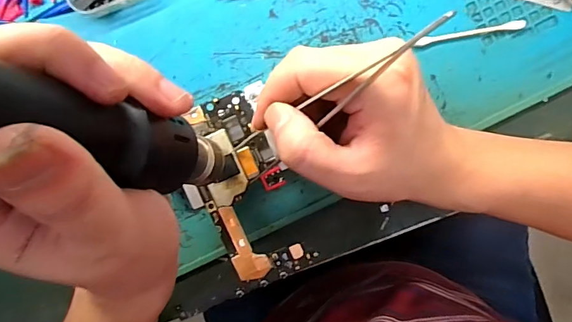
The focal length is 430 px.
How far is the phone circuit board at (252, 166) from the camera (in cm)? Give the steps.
Endpoints: (212, 99), (280, 278)
Actual span ≈ 12.4 cm
Span in the image = √((280 - 212)² + (278 - 99)²) = 191 px
Distance = focal length × actual span / span in the image = 430 × 12.4 / 191 = 27.9 cm
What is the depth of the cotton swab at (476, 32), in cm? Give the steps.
Endpoints: (416, 43), (526, 23)
Actual span ≈ 7.3 cm
Span in the image = √((526 - 416)² + (43 - 23)²) = 112 px
Distance = focal length × actual span / span in the image = 430 × 7.3 / 112 = 28.0 cm
